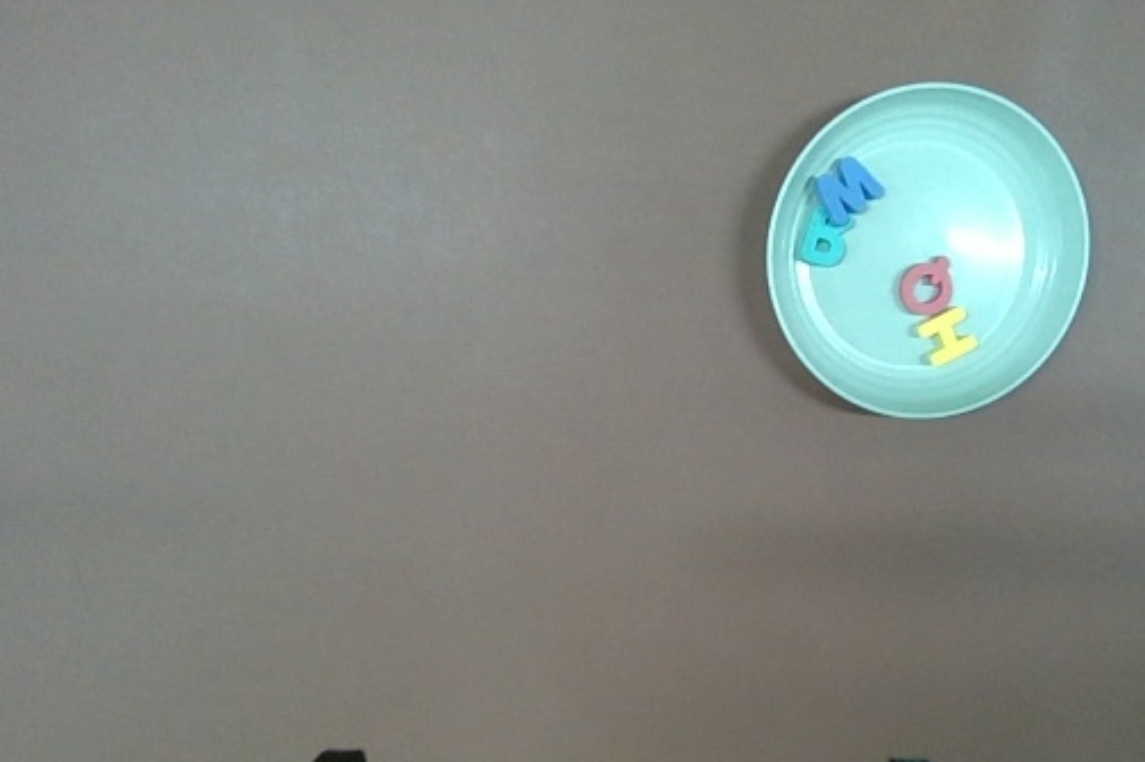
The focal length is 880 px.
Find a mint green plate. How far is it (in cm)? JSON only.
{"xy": [982, 191], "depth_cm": 54.9}
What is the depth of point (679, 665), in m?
0.61
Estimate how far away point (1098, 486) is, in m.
0.60
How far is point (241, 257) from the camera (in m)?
0.54
